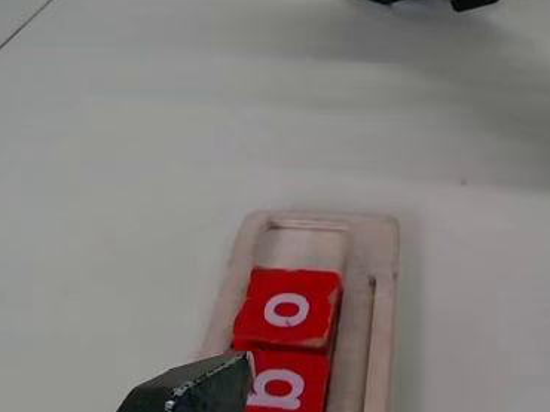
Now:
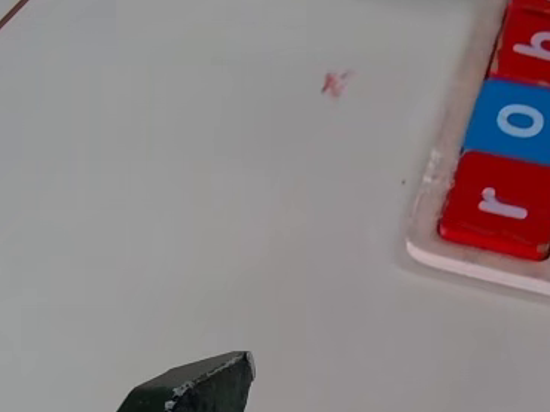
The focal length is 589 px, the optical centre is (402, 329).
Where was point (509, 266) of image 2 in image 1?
out of view
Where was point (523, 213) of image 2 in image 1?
out of view
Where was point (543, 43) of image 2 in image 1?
[268, 386]
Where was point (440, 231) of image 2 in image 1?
out of view
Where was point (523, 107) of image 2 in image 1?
out of view
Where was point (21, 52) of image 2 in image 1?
out of view
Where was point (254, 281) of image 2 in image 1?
out of view
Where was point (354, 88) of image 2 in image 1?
out of view
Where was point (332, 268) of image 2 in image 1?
out of view
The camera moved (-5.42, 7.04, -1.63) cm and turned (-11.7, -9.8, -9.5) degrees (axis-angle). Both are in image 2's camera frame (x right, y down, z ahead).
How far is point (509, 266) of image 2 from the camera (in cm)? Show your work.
Match in image 1: out of view, so can't triangulate
Depth by eye: about 16.0 cm
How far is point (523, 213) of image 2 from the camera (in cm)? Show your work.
Match in image 1: out of view, so can't triangulate
Depth by eye: about 16.2 cm
